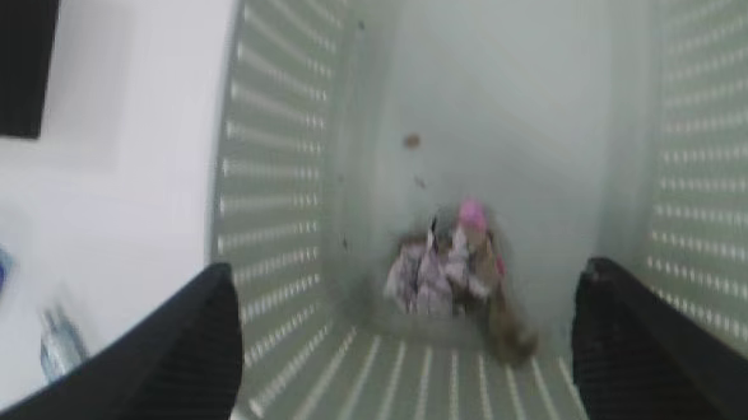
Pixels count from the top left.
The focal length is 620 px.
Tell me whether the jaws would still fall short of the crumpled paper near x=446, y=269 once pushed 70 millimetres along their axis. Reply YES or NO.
YES

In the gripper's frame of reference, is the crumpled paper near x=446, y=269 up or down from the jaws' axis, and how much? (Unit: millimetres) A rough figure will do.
67 millimetres down

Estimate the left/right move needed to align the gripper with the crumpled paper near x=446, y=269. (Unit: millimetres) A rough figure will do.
17 millimetres right

